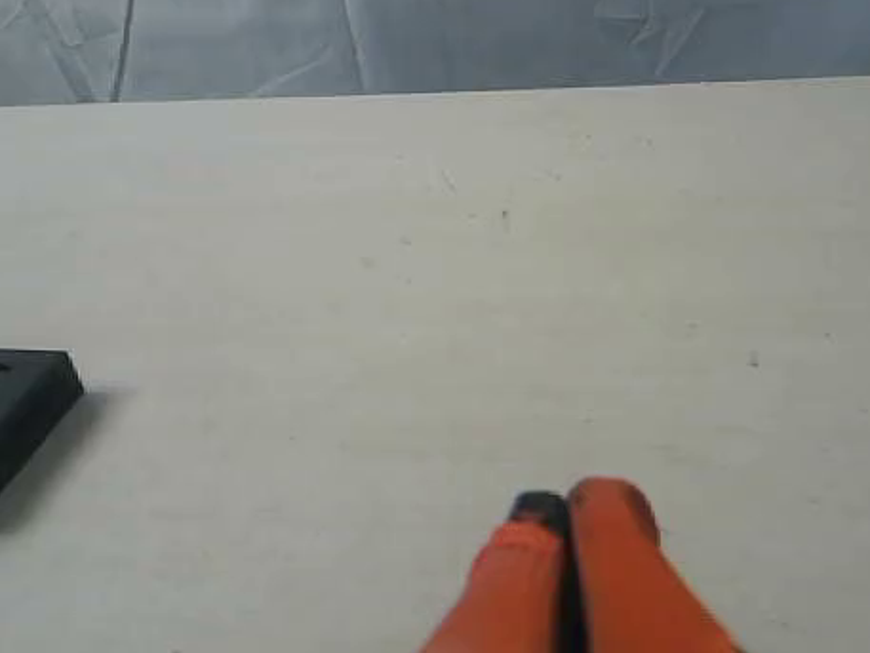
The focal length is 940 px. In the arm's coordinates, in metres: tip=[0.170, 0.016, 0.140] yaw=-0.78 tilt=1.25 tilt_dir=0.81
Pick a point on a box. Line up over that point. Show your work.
Box: at (4, 417)
Where the gripper would land: below the image
Offset right in the image ≈ -0.224 m
Offset up in the image ≈ 0.192 m
Image right, in the arm's axes = (cos(yaw), sin(yaw)) = (cos(-0.78), sin(-0.78)) = (0.711, -0.703)
Image up, in the arm's axes = (-sin(yaw), cos(yaw)) = (0.703, 0.711)
Move = offset right × image right + offset up × image up = -0.224 × (0.711, -0.703) + 0.192 × (0.703, 0.711) = (-0.024, 0.294) m
New position = tip + move = (0.170, 0.016) + (-0.024, 0.294) = (0.146, 0.310) m
Distance to move = √((-0.024)² + 0.294²) = 0.295 m
Lined up to begin with (within 0.02 m)? 0.295 ≥ 0.02, so no
